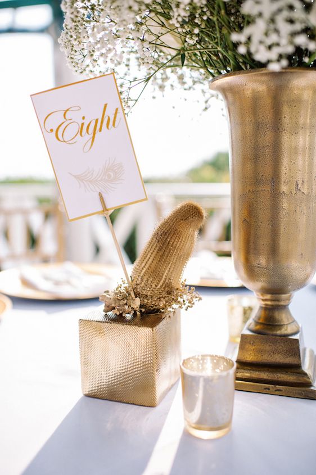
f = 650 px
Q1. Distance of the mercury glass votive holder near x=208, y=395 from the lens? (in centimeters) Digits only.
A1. 60.1

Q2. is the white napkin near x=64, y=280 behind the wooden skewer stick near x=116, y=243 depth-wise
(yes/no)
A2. yes

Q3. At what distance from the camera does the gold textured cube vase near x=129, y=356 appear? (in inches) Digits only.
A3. 26.4

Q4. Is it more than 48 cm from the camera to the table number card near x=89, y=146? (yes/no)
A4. yes

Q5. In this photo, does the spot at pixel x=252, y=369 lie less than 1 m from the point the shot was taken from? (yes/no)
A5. yes

